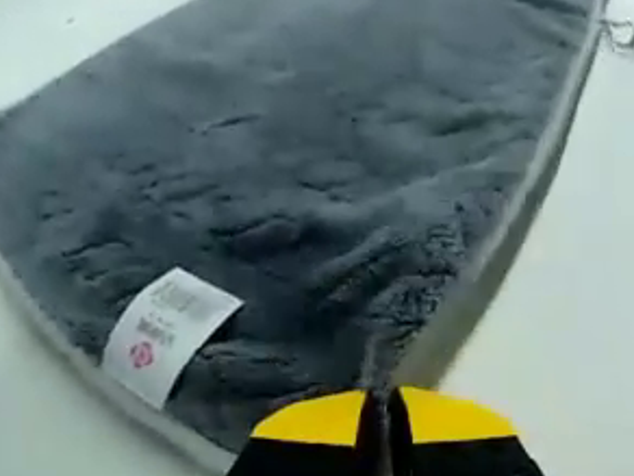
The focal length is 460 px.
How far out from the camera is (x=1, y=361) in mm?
163

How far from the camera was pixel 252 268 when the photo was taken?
172 mm

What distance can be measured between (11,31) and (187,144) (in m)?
0.446

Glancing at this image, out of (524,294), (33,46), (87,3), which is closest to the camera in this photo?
(524,294)

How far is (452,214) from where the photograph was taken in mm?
173

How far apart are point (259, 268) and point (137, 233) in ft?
0.200

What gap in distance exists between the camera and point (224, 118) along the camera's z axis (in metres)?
0.237

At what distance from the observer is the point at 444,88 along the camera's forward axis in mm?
234

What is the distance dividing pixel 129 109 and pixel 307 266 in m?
0.164

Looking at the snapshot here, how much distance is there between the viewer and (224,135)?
22.7 centimetres

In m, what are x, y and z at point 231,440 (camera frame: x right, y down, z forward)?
(-0.028, 0.062, 0.131)

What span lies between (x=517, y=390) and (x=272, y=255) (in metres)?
0.100

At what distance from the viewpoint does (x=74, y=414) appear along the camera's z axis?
147 mm

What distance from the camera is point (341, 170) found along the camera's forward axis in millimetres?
200

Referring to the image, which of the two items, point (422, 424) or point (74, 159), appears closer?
point (422, 424)

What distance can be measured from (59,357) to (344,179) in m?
0.143

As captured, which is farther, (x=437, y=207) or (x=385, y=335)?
(x=437, y=207)

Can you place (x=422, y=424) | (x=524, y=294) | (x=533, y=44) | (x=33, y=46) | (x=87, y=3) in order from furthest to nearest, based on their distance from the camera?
(x=87, y=3) > (x=33, y=46) > (x=533, y=44) > (x=524, y=294) > (x=422, y=424)

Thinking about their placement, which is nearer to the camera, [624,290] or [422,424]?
[422,424]

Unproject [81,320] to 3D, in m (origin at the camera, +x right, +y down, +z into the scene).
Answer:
(-0.093, 0.034, 0.163)

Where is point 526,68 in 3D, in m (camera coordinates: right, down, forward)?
(0.124, -0.101, 0.242)

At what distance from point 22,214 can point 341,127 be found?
0.566 ft

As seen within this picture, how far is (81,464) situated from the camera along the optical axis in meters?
0.135
